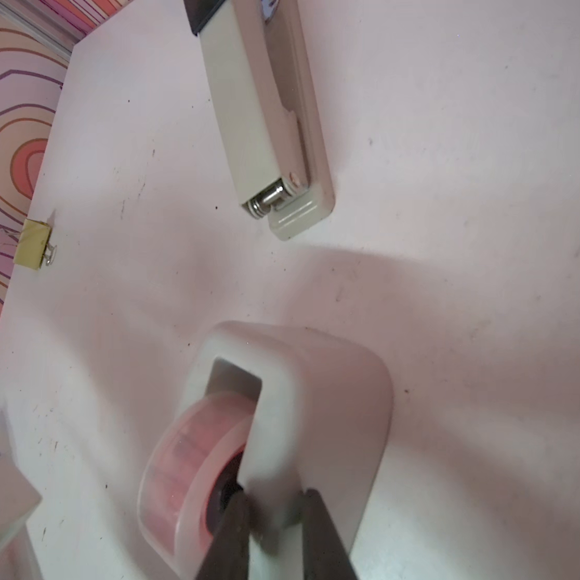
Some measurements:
Give me the side offset to the tape roll, measured from the fingertips. Answer in cm.

2.9 centimeters left

you need to point at the stapler - up or down in your camera picture?

Up

How much approach distance remains between the fingertips and the stapler? Answer in cm.

~9.7 centimeters

For alignment with the stapler, is a rightward move of the end effector required? True or false?

False

Depth estimate for the tape roll, please. Answer in cm.

~10.8 centimeters

